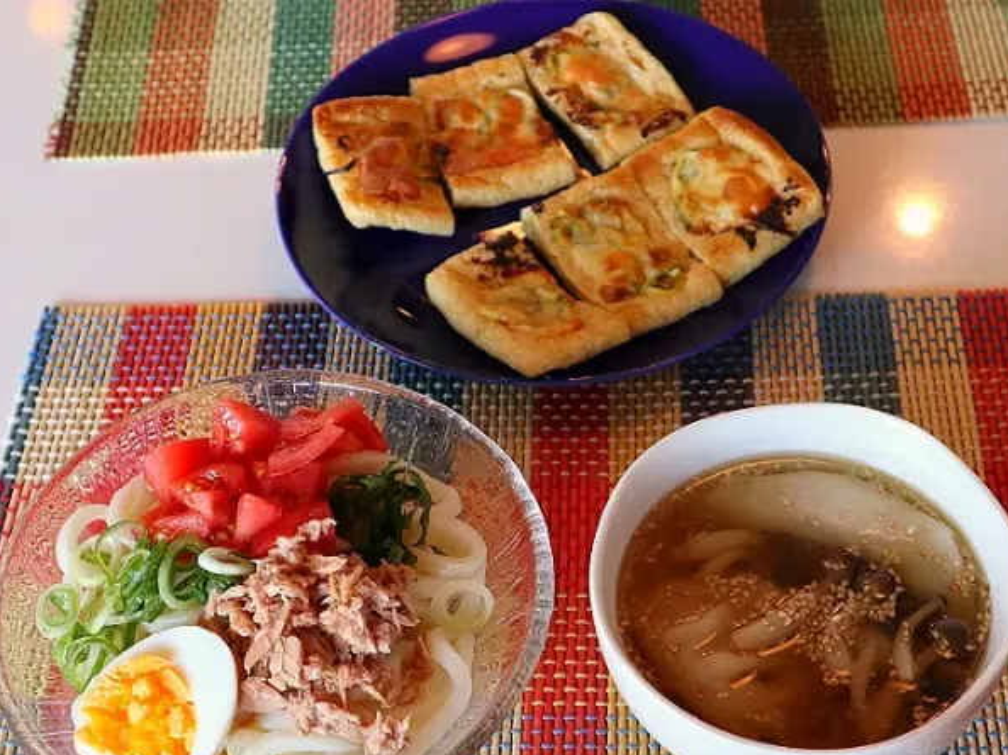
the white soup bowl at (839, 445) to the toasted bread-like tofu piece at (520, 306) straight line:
0.144 m.
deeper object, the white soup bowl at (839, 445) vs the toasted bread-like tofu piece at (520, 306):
The toasted bread-like tofu piece.
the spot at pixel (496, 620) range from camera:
0.437 m.
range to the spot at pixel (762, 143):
0.539 m.
